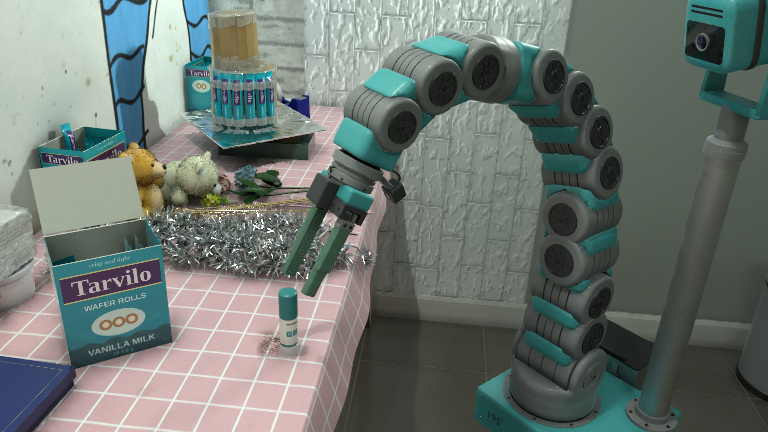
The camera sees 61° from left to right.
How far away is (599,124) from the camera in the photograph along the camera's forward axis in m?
1.00

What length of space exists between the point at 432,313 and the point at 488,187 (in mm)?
510

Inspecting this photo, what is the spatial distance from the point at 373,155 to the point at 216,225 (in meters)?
0.46

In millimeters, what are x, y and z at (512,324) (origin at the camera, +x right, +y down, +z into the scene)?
(450, 380, 2279)

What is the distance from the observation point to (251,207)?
129.9cm

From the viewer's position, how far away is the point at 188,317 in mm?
958

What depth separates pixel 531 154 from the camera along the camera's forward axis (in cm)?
202.5

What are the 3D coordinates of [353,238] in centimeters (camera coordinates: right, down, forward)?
(-5.7, 4.2, 121.4)

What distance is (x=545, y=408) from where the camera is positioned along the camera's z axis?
3.818ft

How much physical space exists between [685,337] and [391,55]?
69.4cm

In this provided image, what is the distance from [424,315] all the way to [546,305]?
1.19m

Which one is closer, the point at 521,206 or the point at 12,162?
the point at 12,162

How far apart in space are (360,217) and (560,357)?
521mm

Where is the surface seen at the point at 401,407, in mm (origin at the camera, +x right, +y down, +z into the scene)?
(51, 558, 1896)

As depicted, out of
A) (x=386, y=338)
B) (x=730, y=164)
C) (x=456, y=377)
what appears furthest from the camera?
(x=386, y=338)

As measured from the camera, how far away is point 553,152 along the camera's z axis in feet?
3.43

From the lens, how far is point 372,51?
1943 millimetres

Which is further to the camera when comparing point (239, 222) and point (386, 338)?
point (386, 338)

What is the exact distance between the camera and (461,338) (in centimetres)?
221.9

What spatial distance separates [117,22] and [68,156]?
0.41 meters

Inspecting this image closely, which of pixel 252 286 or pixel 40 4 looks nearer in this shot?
pixel 252 286

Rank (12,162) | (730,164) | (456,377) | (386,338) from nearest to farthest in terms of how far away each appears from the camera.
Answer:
1. (730,164)
2. (12,162)
3. (456,377)
4. (386,338)

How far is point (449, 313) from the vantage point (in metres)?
2.29
